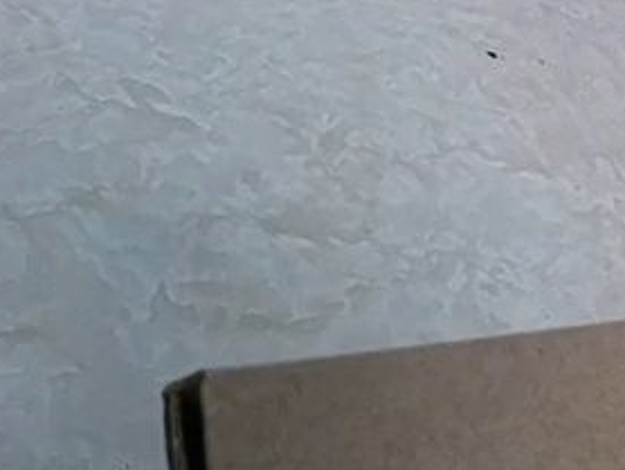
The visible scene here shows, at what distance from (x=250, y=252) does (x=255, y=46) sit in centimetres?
13.9

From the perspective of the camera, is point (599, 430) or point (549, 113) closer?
point (599, 430)

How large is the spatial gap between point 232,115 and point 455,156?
0.118m

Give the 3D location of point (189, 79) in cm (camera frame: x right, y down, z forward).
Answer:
(-6.2, -8.0, 40.0)

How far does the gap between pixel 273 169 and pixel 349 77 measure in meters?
0.086

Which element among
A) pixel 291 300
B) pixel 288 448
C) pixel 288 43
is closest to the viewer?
pixel 288 448

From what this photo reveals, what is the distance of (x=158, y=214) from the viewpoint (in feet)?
1.134

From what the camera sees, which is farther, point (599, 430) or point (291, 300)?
point (291, 300)

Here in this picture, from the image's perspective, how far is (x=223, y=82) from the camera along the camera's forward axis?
1.331ft

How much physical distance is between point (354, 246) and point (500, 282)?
0.241 ft

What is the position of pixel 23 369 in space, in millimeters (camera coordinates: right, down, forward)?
(-110, 51, 287)

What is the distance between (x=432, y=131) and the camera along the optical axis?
0.422 metres

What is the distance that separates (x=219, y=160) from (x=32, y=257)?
0.101 metres

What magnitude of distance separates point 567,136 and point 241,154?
0.199m

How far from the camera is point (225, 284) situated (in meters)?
0.333

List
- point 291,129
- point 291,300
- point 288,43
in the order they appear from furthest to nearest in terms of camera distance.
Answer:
point 288,43 > point 291,129 > point 291,300

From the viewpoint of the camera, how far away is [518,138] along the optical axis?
437 mm

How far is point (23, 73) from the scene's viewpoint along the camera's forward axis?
0.377 metres

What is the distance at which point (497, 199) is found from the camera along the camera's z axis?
40.5 cm

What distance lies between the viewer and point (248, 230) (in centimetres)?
35.2

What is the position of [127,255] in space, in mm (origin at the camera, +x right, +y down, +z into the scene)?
(-78, 8, 329)

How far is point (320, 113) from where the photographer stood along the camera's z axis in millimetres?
408

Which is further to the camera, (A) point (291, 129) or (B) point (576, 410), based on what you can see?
(A) point (291, 129)
